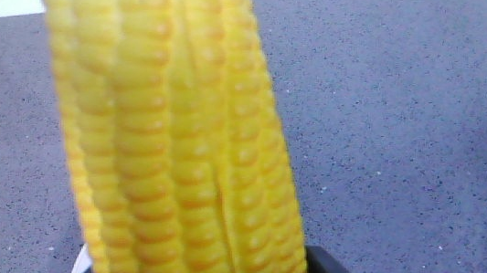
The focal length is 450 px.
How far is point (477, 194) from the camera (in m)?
0.402
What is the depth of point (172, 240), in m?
0.084
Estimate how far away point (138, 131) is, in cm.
8.0
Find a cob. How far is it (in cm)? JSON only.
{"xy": [178, 160], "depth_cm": 8.1}
